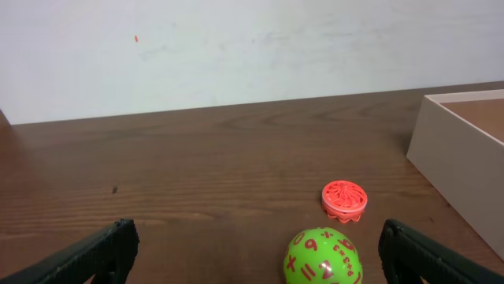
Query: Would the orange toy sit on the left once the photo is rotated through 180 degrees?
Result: yes
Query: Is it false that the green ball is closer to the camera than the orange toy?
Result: no
